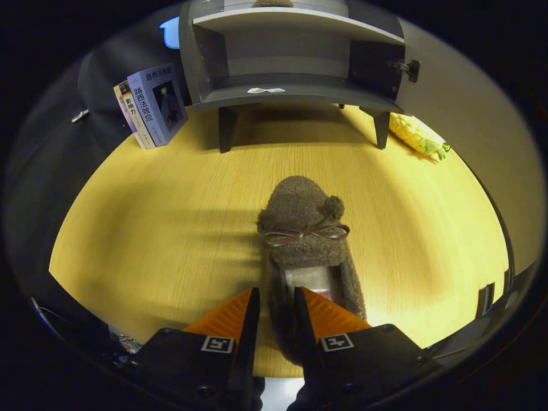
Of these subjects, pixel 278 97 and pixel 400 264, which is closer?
pixel 400 264

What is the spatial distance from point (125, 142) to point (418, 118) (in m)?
0.753

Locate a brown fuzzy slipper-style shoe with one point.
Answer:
(306,228)

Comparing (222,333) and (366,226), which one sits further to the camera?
(366,226)

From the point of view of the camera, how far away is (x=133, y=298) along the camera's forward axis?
170mm

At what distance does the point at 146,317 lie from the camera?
0.156 metres

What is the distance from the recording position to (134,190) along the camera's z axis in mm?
289

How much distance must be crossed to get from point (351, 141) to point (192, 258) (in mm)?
378

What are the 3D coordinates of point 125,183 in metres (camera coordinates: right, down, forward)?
(-0.316, -0.058, 0.305)

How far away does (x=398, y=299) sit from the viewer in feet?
0.531

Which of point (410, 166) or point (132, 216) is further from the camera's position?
point (410, 166)

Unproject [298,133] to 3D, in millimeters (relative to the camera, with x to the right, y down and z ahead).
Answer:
(51, -173, 364)

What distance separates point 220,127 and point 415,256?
1.293 ft

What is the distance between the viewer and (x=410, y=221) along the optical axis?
0.228 meters

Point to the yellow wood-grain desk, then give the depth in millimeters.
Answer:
(164, 240), 227 millimeters

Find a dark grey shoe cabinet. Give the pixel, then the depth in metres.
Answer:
(295, 94), 0.225 metres

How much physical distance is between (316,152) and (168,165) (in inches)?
11.42

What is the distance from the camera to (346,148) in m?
0.333

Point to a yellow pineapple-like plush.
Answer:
(415,136)

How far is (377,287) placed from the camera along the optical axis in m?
0.177

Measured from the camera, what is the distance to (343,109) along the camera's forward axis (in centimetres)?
45.6
